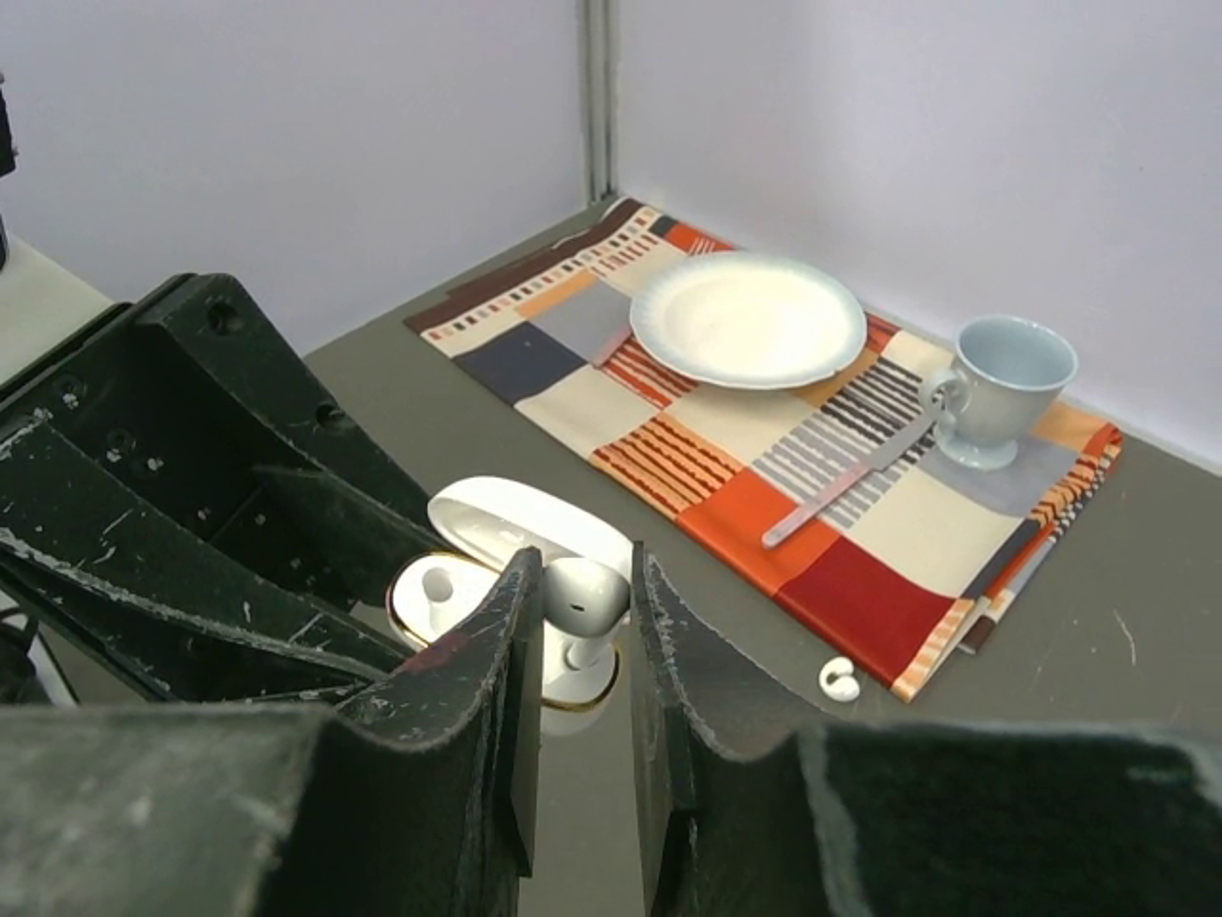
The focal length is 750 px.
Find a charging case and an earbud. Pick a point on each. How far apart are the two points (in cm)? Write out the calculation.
Charging case: pixel (493, 516), depth: about 15.8 cm
Earbud: pixel (587, 597), depth: about 15.0 cm
Gap in the image plane: about 2.5 cm
Depth gap = 15.8 - 15.0 = 0.8 cm
Straight-line distance = sqrt(gap in the image plane^2 + depth gap^2) = sqrt(2.5^2 + 0.8^2) = 2.6 cm
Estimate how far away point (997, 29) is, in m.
0.563
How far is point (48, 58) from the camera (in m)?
0.501
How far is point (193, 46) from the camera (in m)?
0.556
